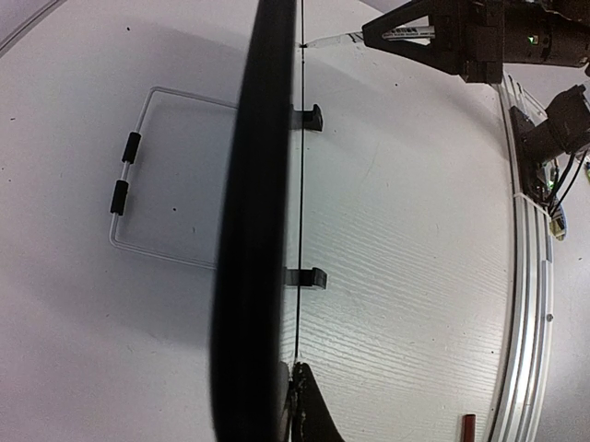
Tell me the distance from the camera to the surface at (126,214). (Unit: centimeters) Approx. 23.1 cm
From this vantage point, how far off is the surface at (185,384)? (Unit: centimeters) Approx. 20.0 cm
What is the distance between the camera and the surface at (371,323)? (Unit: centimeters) Approx. 25.6 cm
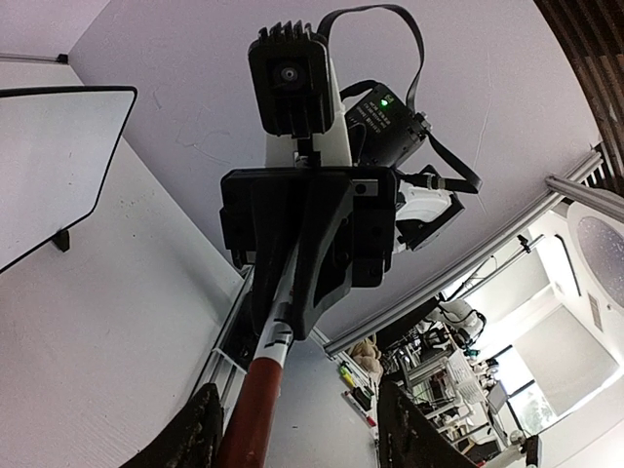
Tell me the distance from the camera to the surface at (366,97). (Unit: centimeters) Approx. 24.5 cm
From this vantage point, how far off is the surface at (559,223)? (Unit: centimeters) Approx. 282.5 cm
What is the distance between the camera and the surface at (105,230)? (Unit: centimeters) Approx. 47.9 cm
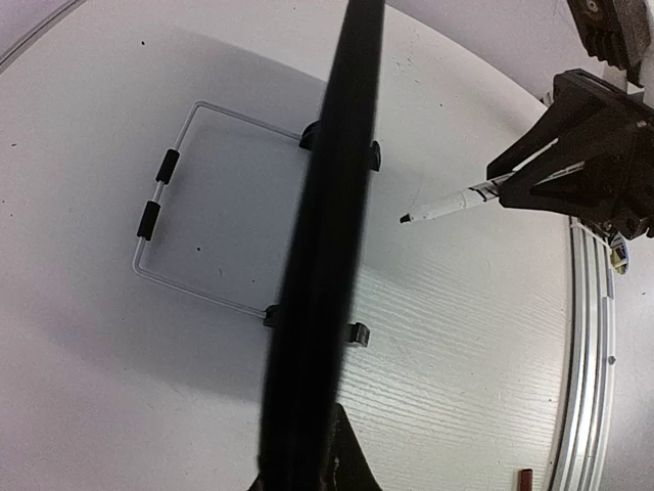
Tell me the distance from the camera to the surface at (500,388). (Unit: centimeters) Approx. 26.9 cm
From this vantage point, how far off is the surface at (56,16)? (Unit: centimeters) Approx. 29.1 cm
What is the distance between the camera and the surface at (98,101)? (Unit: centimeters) Approx. 26.4 cm
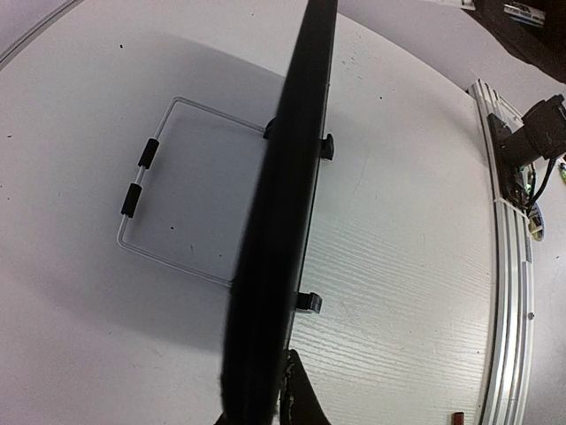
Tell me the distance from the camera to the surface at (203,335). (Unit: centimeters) Approx. 21.5 cm
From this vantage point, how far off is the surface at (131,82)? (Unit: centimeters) Approx. 28.6 cm
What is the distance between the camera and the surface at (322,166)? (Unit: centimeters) Approx. 31.0 cm
